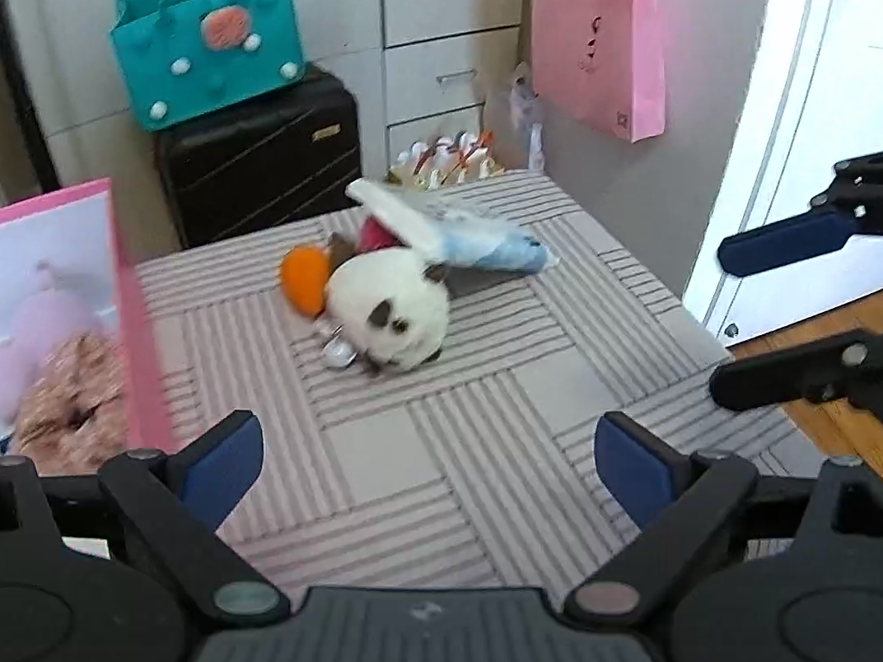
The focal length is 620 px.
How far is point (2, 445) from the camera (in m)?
0.320
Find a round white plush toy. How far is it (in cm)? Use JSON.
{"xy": [389, 302], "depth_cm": 35.5}
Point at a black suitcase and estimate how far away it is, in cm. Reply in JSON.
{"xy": [279, 157], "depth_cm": 100.2}
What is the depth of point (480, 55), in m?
1.333
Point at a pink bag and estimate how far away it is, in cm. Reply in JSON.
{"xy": [600, 68], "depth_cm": 101.0}
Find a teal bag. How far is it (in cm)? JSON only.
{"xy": [215, 39], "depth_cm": 85.4}
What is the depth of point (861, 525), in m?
0.070
